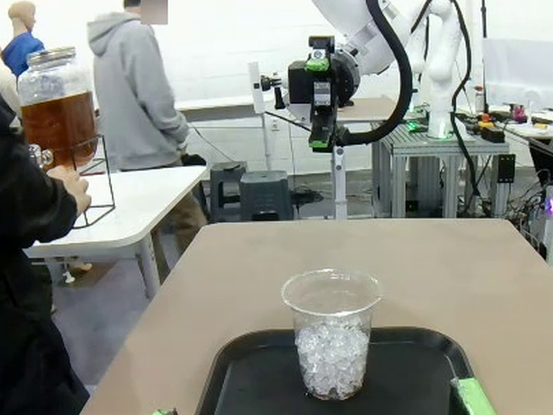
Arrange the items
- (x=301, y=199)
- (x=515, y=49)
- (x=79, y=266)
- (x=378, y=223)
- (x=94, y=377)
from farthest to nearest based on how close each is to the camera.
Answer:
(x=301, y=199) > (x=79, y=266) > (x=515, y=49) > (x=94, y=377) > (x=378, y=223)

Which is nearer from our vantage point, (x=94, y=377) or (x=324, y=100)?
(x=324, y=100)

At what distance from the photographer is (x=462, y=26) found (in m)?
2.19

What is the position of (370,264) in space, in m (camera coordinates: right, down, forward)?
(0.142, 0.084, 0.728)

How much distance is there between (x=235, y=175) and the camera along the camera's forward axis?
3.53m

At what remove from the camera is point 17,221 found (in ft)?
1.56

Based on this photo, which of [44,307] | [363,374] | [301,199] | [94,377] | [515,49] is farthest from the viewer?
[301,199]

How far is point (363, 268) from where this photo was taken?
716mm

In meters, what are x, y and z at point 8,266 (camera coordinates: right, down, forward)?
(-0.324, 0.062, 0.534)

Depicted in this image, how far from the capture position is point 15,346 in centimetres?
51.3

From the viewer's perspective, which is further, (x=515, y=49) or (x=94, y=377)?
(x=515, y=49)

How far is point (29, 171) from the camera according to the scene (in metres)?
0.49

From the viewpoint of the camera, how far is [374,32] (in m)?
0.71

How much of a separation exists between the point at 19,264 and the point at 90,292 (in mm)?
2307

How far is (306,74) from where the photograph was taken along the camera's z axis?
0.64m

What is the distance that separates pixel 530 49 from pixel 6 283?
7.971 ft

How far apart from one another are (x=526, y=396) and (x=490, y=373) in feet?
0.16

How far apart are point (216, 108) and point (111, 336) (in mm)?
1771

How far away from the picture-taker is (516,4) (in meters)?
3.49

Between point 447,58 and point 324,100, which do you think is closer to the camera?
point 324,100

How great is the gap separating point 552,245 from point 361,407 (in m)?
2.48

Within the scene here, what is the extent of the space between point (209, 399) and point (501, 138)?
7.481ft

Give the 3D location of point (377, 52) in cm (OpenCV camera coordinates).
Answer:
(15.1, -24.1, 72.5)
